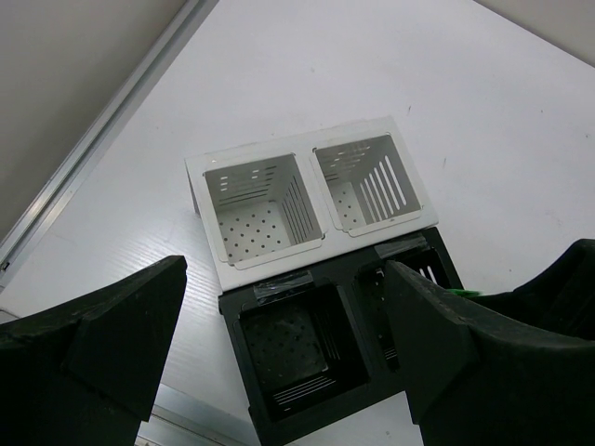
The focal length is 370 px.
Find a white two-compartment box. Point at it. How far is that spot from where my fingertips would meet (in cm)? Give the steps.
Where the fingertips would meet: pixel (282, 267), depth ≈ 14.9 cm
White two-compartment box: pixel (284, 204), depth ≈ 37.0 cm
Ahead = object depth − fingertip depth = 37.0 − 14.9 = 22.1 cm
Right of the fingertips ≈ -0.8 cm
Down from the fingertips ≈ -3.8 cm
Straight-line distance = √(ahead² + right² + down²) = √(22.1² + (-0.8)² + (-3.8)²) = 22.4 cm
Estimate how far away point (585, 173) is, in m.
0.53
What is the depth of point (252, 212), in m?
0.39
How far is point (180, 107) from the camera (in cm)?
43.1
